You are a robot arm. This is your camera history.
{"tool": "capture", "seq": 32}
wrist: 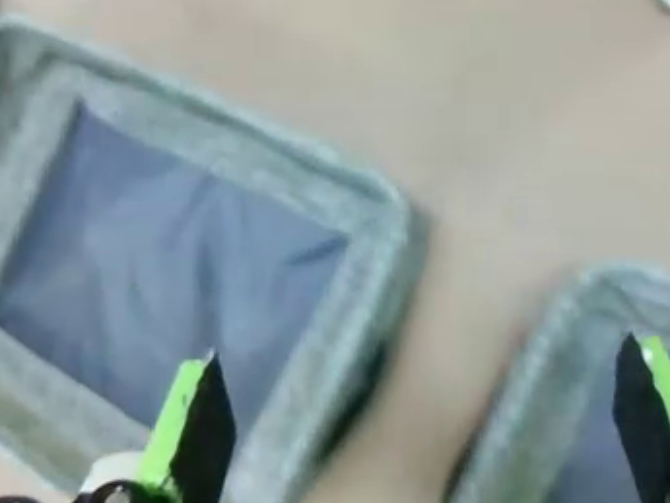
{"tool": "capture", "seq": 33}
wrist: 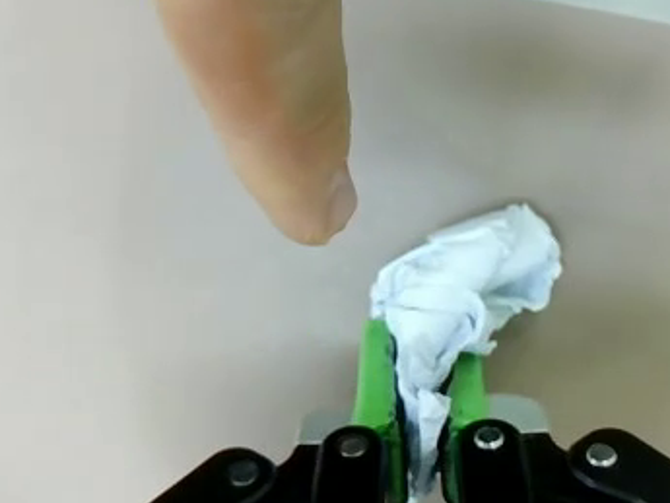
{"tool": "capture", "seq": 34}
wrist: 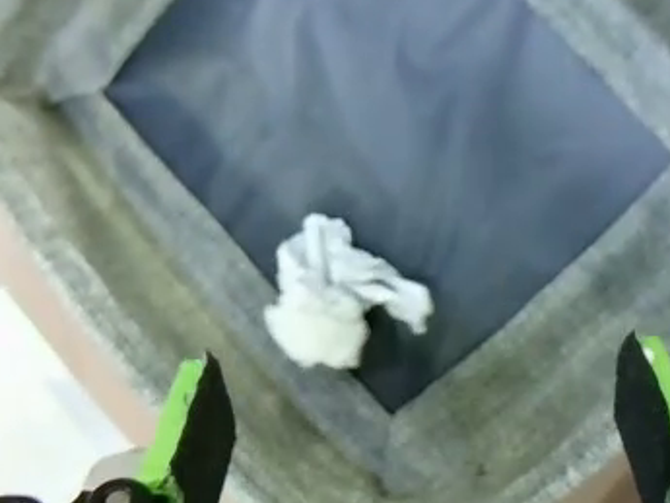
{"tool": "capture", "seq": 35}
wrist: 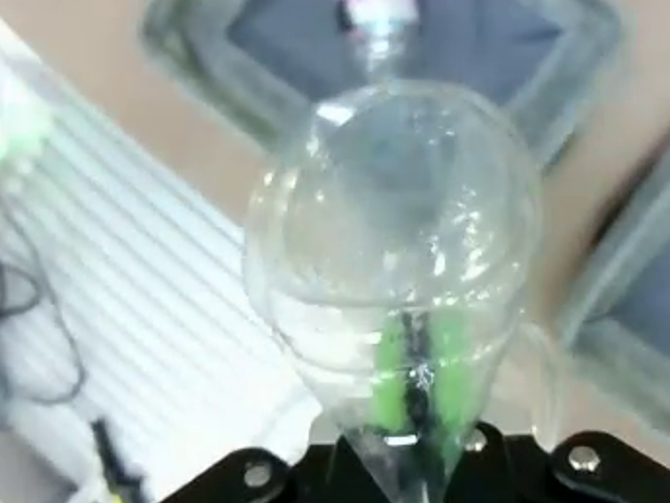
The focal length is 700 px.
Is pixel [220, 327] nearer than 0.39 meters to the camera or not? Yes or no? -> no
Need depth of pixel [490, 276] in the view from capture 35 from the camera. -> 0.110 meters
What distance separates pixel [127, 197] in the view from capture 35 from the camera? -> 0.761 meters
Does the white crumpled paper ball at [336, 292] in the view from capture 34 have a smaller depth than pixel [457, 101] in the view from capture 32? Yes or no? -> yes
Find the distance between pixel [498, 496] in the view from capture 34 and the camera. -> 0.229 meters
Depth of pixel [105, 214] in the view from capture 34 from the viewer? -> 0.305 meters
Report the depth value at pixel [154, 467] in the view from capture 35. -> 0.848 meters
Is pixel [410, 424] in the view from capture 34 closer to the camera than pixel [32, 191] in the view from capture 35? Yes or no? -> yes
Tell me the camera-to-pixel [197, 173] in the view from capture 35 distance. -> 0.575 meters
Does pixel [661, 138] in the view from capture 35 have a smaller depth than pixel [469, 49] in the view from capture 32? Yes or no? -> no
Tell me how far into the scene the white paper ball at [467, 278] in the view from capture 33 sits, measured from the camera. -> 0.136 meters
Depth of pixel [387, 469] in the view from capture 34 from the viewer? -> 0.298 meters
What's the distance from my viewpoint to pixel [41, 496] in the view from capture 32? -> 0.424 meters
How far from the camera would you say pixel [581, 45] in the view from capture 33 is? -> 0.154 meters
